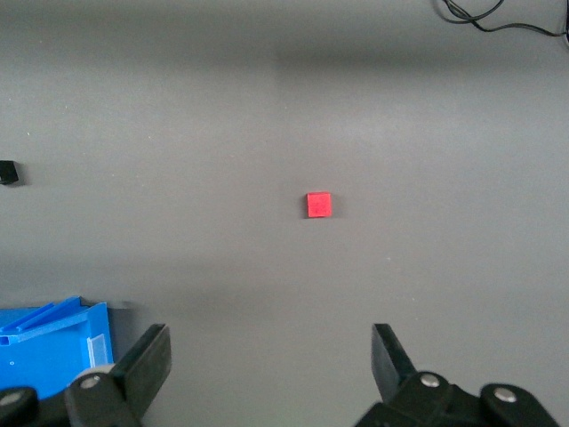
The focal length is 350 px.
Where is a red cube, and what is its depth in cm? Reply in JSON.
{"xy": [318, 202], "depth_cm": 56.3}
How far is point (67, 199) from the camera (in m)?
0.595
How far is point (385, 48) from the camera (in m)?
0.549
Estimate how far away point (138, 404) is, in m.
0.120
